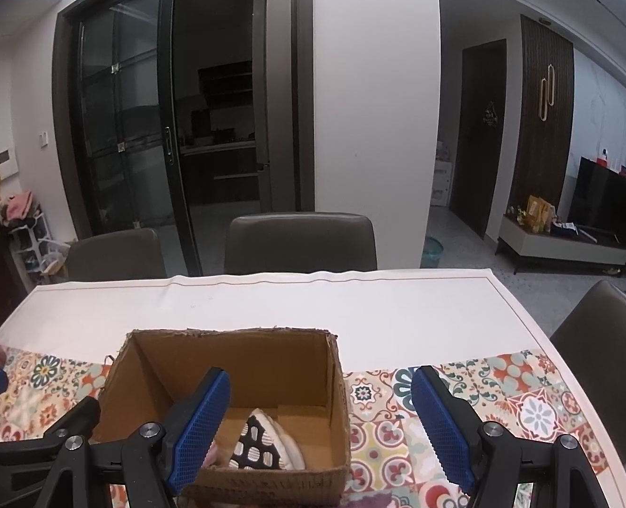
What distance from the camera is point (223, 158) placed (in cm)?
328.0

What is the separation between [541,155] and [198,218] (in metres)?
3.61

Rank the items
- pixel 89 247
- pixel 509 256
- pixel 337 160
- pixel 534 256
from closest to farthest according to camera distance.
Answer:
pixel 89 247, pixel 337 160, pixel 534 256, pixel 509 256

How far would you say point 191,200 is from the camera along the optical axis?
136.50 inches

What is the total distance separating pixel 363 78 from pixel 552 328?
193.0 centimetres

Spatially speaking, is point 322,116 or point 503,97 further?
point 503,97

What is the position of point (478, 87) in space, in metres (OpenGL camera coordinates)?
(1.808, 1.947, -2.500)

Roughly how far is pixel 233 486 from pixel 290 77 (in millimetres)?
1572

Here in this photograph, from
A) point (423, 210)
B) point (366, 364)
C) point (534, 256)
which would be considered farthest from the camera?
point (534, 256)

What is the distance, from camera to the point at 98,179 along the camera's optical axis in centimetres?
145.7

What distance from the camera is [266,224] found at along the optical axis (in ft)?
2.35

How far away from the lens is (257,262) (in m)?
0.72

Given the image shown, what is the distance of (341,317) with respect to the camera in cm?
54.1

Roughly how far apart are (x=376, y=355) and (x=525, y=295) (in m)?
2.04

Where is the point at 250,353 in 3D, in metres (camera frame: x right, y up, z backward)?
(-0.069, -0.107, -0.298)

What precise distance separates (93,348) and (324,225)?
0.60 meters

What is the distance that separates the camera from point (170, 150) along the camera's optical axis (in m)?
1.38

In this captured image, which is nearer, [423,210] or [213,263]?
[423,210]

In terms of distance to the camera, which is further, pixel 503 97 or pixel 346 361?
pixel 503 97

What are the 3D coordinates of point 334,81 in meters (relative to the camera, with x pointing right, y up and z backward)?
(0.093, 0.796, -1.165)

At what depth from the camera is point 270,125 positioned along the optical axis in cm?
147.2

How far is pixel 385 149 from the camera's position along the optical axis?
4.305 feet

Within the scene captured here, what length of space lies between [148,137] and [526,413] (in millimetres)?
1879
